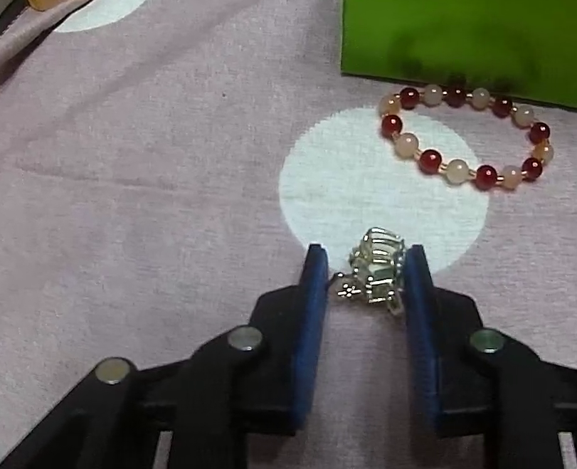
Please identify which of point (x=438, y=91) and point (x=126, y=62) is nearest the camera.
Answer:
point (x=438, y=91)
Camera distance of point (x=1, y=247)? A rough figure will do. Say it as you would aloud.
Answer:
fifteen centimetres
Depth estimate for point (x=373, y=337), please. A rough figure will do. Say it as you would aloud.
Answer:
thirteen centimetres
